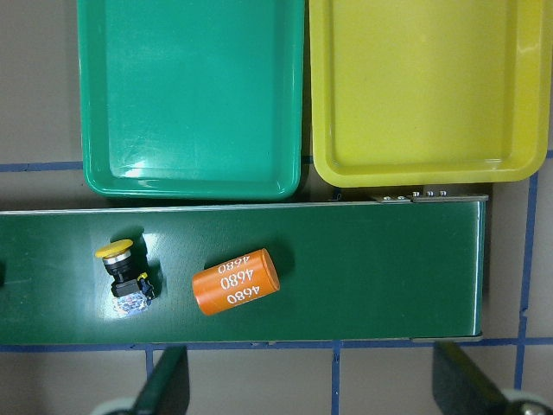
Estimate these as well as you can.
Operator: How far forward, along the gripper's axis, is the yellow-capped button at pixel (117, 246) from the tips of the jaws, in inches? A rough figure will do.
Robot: Something like 10 inches.
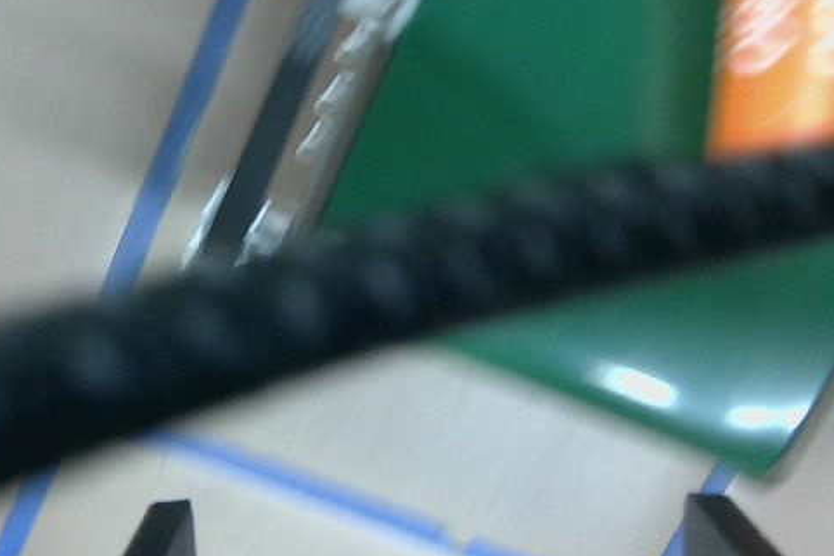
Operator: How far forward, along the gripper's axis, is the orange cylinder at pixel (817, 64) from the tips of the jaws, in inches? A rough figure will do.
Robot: Something like 2 inches.
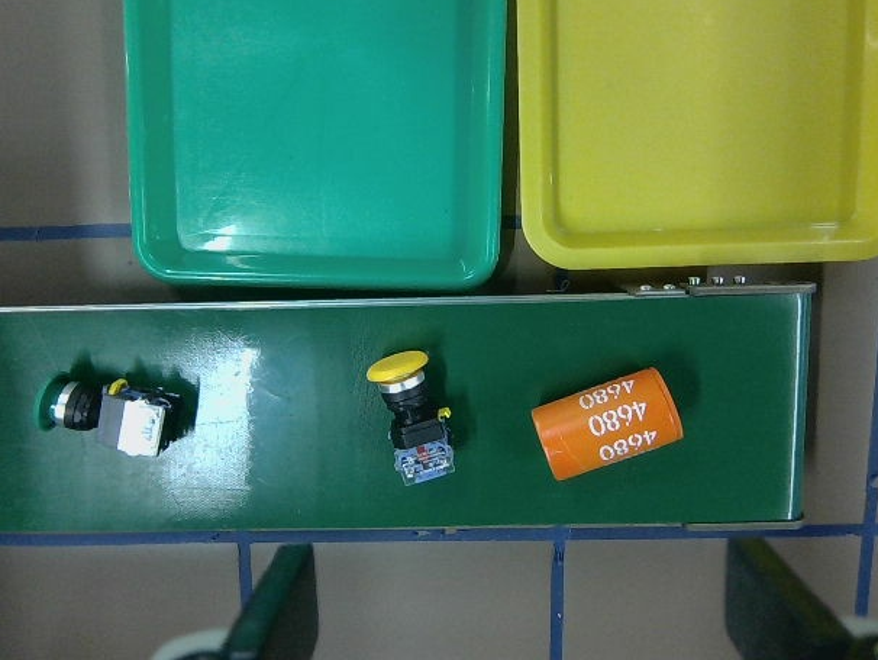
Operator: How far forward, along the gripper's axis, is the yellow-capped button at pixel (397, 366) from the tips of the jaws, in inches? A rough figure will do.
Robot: Something like 10 inches.
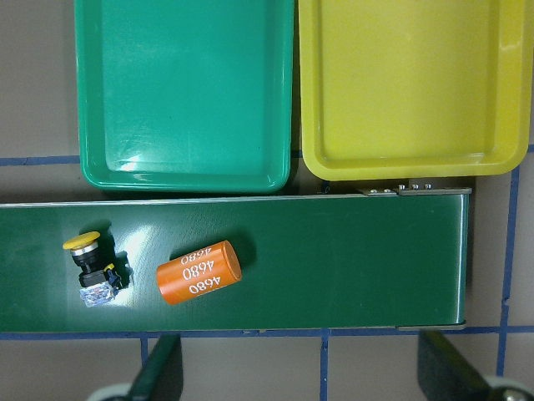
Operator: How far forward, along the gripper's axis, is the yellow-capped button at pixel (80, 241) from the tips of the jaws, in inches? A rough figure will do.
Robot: Something like 10 inches.
